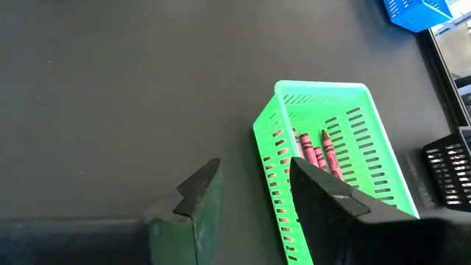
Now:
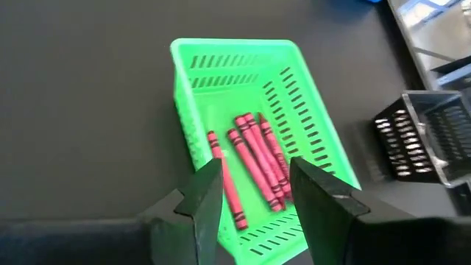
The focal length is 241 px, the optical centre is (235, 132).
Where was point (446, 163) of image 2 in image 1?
out of view
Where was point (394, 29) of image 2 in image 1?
[432, 59]
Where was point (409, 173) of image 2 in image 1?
[459, 202]
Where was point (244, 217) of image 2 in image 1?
hidden
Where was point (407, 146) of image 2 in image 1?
[460, 178]
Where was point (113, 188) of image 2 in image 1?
[235, 217]
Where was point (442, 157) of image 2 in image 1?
out of view
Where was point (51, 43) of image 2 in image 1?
[175, 80]
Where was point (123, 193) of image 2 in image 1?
[243, 221]
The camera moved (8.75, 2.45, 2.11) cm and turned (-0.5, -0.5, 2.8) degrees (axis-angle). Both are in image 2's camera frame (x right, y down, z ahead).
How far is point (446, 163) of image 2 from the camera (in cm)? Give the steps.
Same point in image 1: out of view, so can't triangulate
Estimated depth ≈ 35.2 cm
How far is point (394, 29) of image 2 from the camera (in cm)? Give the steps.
Same point in image 1: (432, 59)
Lens distortion: small
Without the rotation = (432, 59) rotated by (0.5, 0.5, -2.8) degrees = (432, 46)
Shift in x = 432 - 394 = 38 px
Pixels from centre = 432 - 235 = 197 px
Depth = (focal length · move right - pixels from centre · move ahead) / shift = (241 · 8.75 - 197 · 2.11) / 38 = (2108.75 - 415.67) / 38 = 1693.08 / 38 = 44.6 cm
